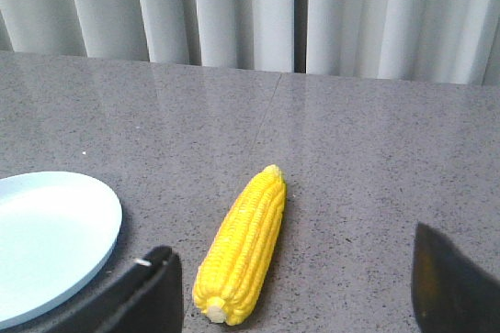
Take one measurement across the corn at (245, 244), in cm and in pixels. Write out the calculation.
True size ~ 4.9 cm
Endpoints: (217, 234), (272, 253)
Size in pixels = sqrt((272 - 217)**2 + (253 - 234)**2) = 58 px
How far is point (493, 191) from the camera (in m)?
0.484
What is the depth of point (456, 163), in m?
0.525
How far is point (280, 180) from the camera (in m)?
0.447
